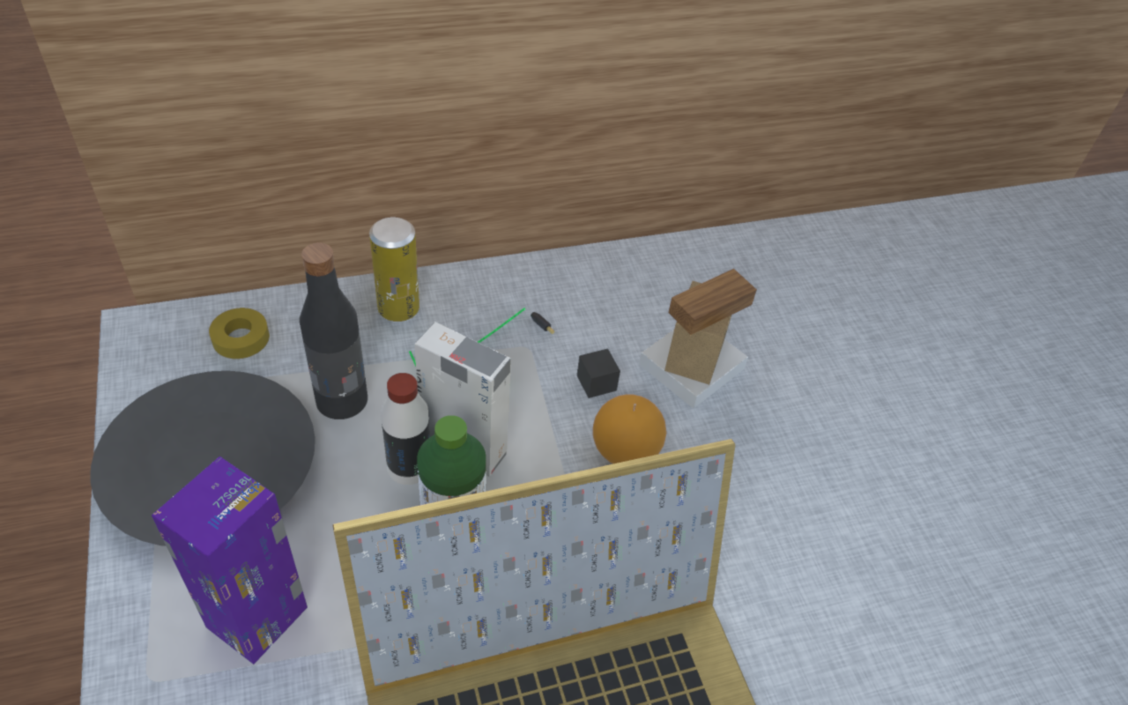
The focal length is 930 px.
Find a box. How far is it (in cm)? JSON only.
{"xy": [233, 557], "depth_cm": 75.6}
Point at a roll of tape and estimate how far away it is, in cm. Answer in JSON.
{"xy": [243, 343], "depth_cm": 111.2}
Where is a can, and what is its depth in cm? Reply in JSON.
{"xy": [395, 269], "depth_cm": 110.4}
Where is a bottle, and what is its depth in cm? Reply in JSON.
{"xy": [404, 427], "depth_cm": 94.4}
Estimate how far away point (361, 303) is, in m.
1.195
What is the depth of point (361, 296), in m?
1.203
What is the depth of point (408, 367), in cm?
112.9
